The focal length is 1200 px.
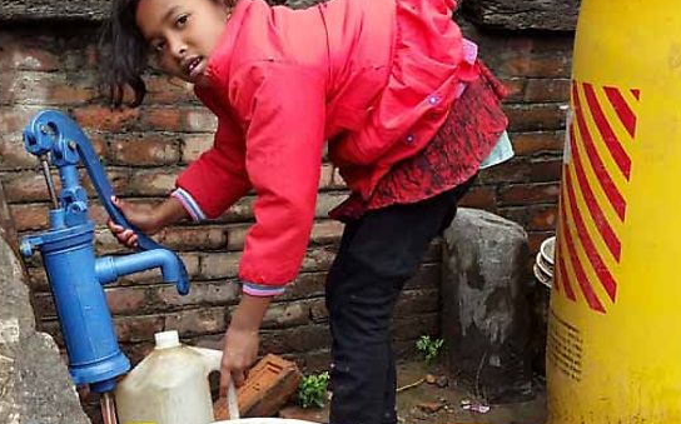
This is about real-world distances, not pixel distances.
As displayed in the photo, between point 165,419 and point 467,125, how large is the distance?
1011mm

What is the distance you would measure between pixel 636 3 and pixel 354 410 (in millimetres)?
1226

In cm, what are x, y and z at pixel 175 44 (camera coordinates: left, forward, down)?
(36, 262, -37)

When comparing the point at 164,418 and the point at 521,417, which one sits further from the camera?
the point at 521,417

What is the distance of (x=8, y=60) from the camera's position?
127 inches

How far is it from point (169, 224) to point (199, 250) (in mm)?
572

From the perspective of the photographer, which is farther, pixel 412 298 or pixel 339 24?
pixel 412 298

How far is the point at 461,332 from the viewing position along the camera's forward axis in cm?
396

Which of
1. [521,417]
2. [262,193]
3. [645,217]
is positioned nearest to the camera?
[262,193]

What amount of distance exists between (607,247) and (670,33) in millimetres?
561

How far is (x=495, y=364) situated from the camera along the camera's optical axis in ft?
12.7

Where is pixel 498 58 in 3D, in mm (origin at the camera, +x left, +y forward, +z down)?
(-534, 4086, -518)

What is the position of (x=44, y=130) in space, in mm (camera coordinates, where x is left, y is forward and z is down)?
(676, 2729, -185)

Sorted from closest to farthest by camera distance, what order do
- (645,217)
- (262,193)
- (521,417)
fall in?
(262,193)
(645,217)
(521,417)

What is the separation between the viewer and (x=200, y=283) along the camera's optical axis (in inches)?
144

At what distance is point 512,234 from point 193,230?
103cm

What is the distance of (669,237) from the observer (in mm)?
3002

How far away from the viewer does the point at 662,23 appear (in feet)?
9.70

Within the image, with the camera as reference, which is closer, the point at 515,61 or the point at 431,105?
the point at 431,105

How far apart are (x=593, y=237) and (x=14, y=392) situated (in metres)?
1.72

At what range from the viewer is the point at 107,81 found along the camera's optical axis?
8.92ft

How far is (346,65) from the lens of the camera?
2674 millimetres

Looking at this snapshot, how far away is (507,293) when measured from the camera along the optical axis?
3.87 m
